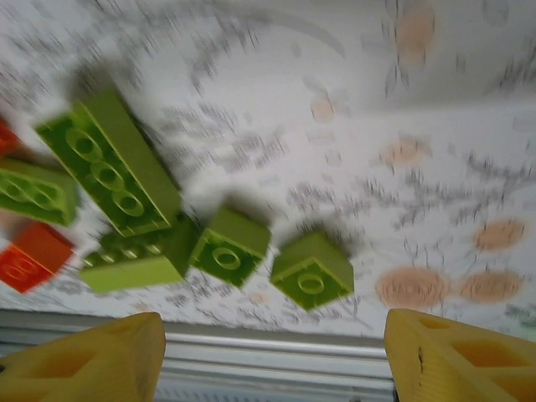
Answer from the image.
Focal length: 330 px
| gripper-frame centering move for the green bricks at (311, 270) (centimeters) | 2 right / 3 down |
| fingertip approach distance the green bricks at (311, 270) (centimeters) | 6 |
